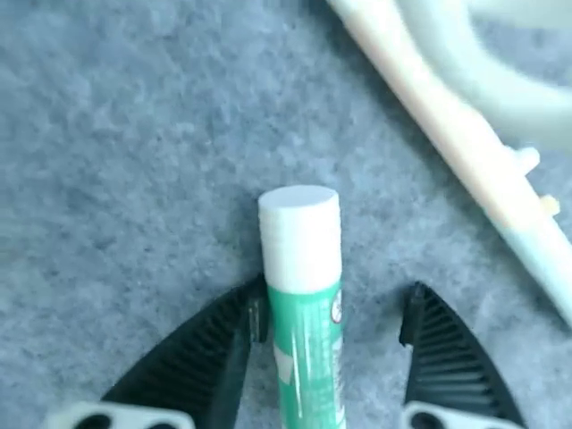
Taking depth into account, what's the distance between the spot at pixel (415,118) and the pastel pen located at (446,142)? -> It comes to 0.9 cm.
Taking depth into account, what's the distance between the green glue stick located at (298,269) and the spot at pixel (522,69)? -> It comes to 6.9 cm.
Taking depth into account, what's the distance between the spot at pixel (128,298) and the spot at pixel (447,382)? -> It comes to 8.8 cm.
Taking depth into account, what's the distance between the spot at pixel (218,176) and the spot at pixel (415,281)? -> It comes to 6.2 cm.
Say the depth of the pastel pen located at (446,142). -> Roughly 9.4 cm.
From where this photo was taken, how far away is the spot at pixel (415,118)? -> Close to 9.4 cm.
